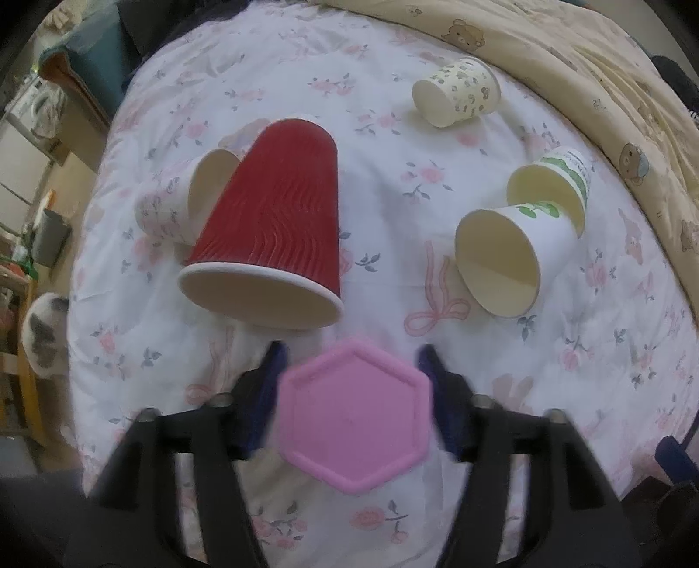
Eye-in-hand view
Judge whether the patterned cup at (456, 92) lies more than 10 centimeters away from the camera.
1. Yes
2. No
1. Yes
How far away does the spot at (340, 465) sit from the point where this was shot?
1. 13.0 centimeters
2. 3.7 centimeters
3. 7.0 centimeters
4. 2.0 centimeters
3. 7.0 centimeters
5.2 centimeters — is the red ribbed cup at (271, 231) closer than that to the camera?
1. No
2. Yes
1. No
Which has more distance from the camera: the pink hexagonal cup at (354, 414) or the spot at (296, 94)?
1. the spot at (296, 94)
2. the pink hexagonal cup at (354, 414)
1. the spot at (296, 94)
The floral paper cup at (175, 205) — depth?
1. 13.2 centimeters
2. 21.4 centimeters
1. 13.2 centimeters
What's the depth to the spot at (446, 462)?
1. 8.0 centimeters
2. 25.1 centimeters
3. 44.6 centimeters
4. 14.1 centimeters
4. 14.1 centimeters
